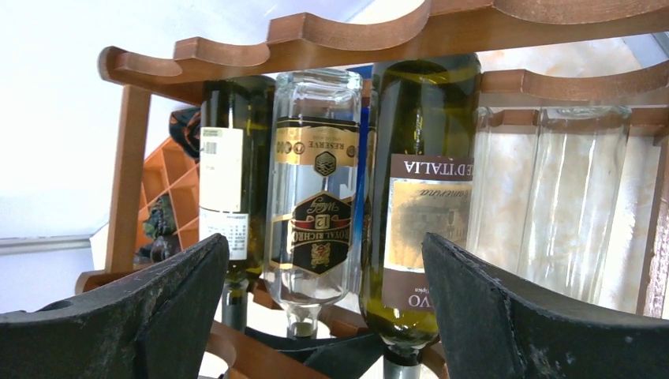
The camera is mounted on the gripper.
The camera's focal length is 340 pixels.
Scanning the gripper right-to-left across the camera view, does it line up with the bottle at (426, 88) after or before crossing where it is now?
Before
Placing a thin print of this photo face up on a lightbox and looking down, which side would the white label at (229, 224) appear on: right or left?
Left
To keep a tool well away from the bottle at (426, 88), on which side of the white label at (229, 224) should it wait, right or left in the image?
Left
